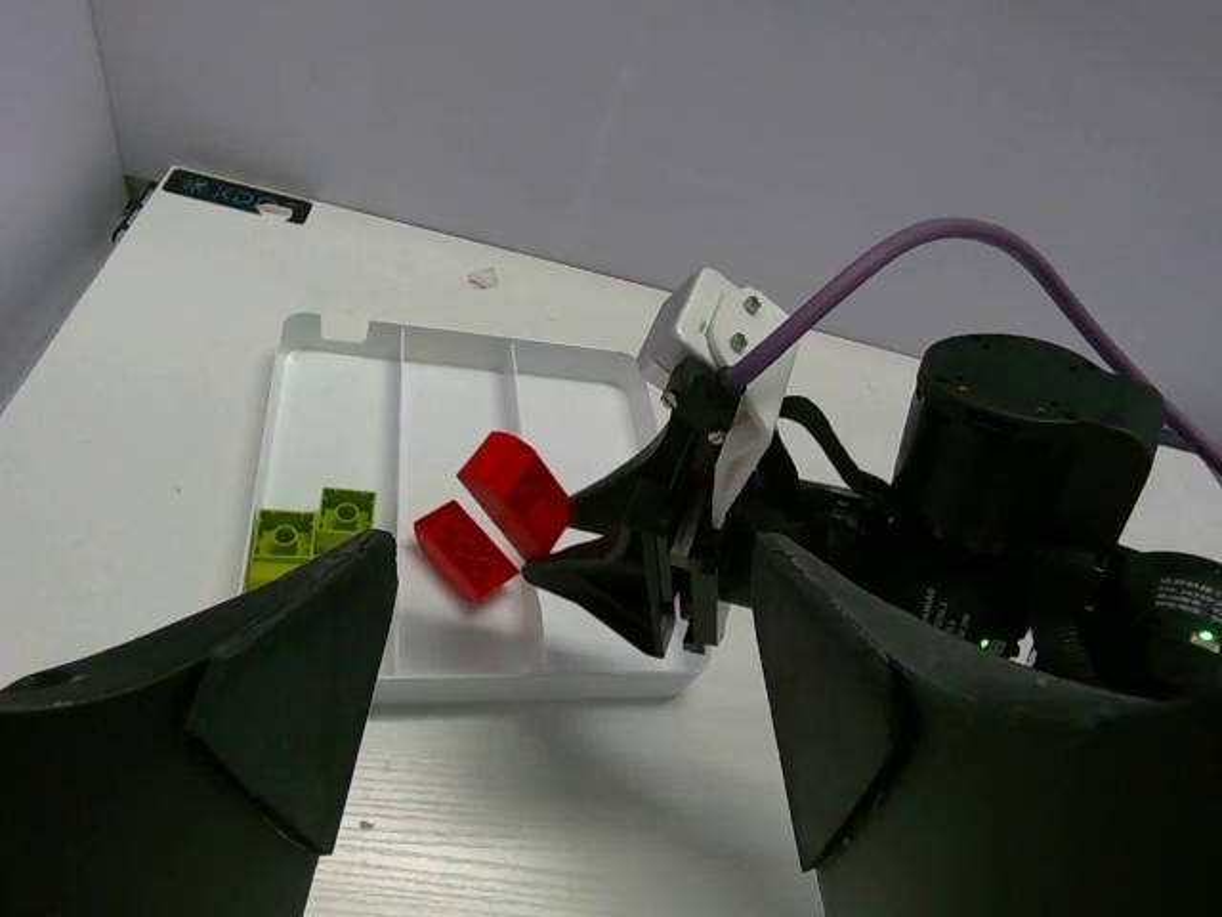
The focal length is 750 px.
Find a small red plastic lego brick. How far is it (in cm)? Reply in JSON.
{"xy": [506, 476], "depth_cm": 34.4}
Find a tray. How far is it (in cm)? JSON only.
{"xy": [384, 411], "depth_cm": 52.7}
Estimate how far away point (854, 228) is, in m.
0.67
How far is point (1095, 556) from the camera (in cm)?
23.4
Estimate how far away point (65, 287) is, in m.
0.56
